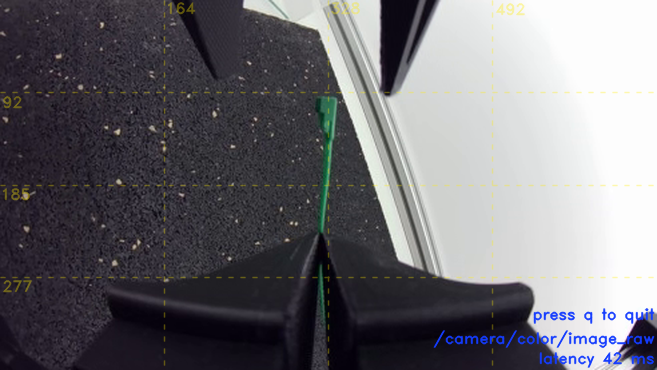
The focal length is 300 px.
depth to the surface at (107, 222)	17.2 centimetres
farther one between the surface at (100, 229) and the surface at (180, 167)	the surface at (180, 167)
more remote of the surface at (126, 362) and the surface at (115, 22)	the surface at (115, 22)
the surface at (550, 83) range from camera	38.3 centimetres
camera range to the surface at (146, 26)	22.1 centimetres
